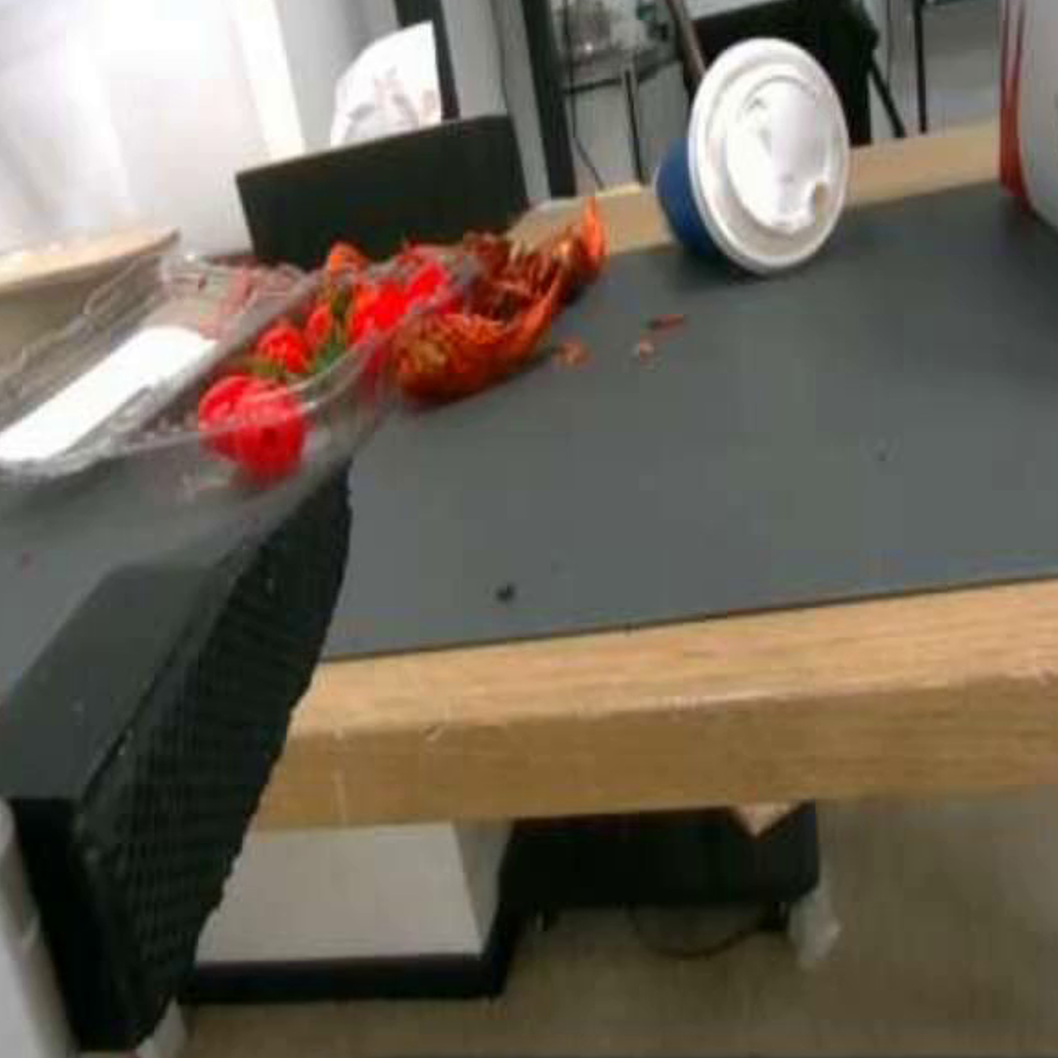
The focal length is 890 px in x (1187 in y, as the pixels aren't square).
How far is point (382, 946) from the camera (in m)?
1.164
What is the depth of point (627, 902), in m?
1.175
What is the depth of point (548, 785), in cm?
20.3
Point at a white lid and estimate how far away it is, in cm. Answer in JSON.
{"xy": [765, 122], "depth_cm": 45.6}
